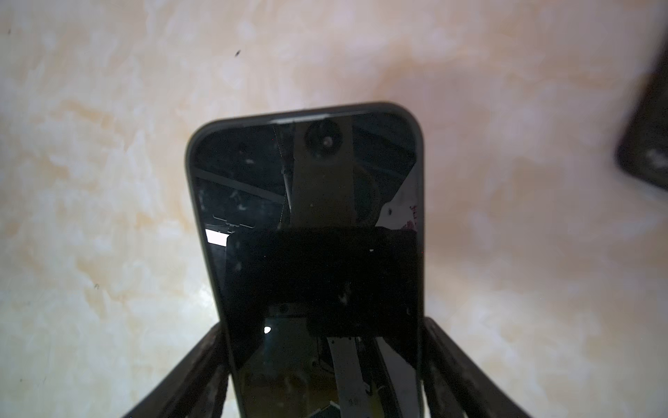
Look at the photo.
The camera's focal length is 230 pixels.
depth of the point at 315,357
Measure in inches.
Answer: 3.2
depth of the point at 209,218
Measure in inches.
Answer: 2.9
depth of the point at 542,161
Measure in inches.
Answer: 5.8
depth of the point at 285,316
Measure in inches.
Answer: 3.1
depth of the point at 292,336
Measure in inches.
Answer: 3.1
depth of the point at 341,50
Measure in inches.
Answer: 6.4
